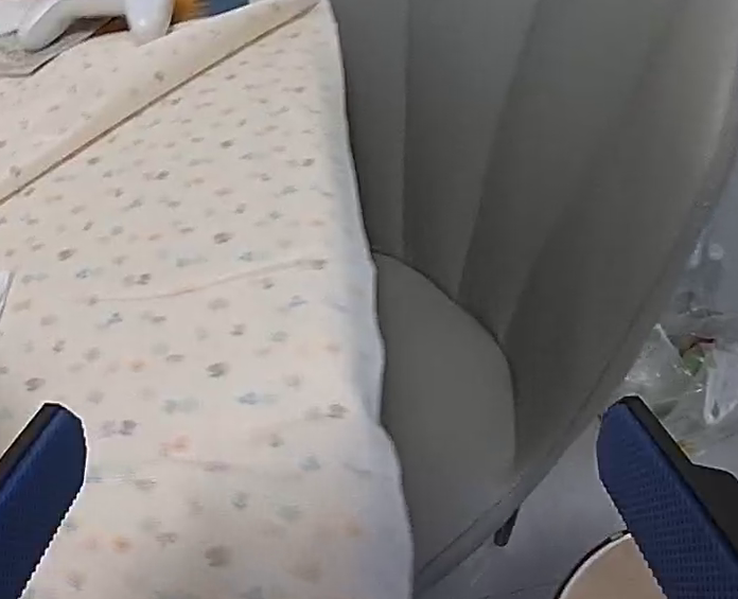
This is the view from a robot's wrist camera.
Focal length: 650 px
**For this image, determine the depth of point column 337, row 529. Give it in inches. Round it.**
Approx. 9 in.

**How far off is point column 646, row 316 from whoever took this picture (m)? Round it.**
Approx. 0.43 m.

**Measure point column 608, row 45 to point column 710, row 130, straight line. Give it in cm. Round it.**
Approx. 14 cm.

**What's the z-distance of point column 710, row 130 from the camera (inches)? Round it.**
Approx. 14 in.

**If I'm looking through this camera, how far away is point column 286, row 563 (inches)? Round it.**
Approx. 9 in.

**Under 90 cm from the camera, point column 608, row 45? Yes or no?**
Yes.

